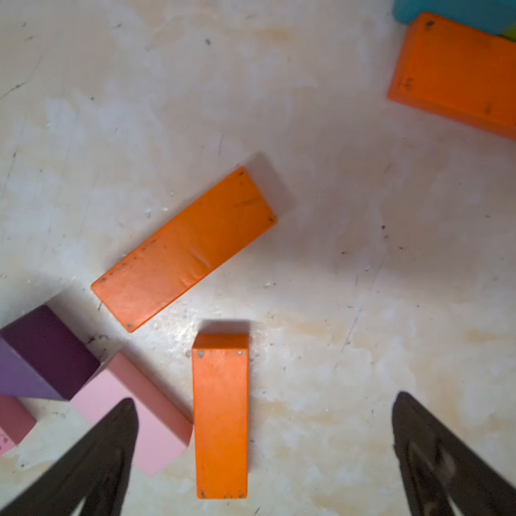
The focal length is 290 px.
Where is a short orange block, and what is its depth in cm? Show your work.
Position in the image: (219, 351)
Edges: (194, 416), (247, 416)
Span in pixels = 247 - 194 = 53 px
Real span ≈ 2.8 cm
Depth = focal length * real span / span in pixels = 290 * 2.8 / 53 = 15.3 cm
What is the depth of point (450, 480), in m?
0.072
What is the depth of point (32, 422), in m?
0.163
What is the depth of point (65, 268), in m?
0.147
